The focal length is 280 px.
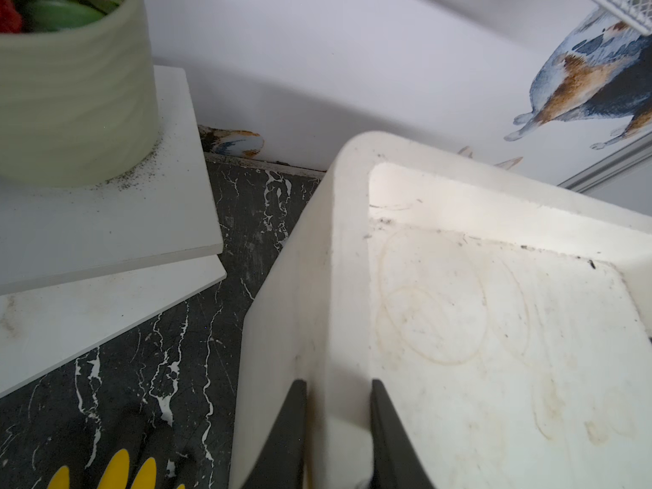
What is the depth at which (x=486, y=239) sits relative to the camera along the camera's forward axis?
16.0cm

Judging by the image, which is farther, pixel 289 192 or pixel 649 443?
pixel 289 192

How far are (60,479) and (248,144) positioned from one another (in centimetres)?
34.8

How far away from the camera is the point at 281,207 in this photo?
396mm

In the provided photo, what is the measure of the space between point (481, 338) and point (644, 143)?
0.611 m

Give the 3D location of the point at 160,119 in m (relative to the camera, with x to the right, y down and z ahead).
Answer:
(-0.115, -0.082, 0.203)

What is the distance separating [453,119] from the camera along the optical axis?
1.263ft

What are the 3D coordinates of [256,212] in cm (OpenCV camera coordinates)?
(-9.1, -4.0, 38.0)

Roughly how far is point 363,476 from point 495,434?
0.269 ft

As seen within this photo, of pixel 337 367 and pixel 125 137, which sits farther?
pixel 125 137

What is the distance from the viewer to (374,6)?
0.253 m

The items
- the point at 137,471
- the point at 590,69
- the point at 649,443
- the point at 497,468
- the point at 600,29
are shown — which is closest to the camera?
the point at 497,468

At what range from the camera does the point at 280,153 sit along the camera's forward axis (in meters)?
0.414

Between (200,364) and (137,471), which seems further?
(200,364)

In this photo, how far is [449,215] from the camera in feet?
0.453

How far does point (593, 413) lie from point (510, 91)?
0.355 metres

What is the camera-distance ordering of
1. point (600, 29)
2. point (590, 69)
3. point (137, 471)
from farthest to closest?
1. point (590, 69)
2. point (600, 29)
3. point (137, 471)

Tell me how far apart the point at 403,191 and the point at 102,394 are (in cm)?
30.9

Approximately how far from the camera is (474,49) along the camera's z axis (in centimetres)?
29.7

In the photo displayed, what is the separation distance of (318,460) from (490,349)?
10.3 centimetres

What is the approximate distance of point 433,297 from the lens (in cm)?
13.6

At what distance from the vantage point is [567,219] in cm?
13.8

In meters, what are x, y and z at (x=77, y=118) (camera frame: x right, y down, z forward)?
(-0.109, -0.052, 0.130)
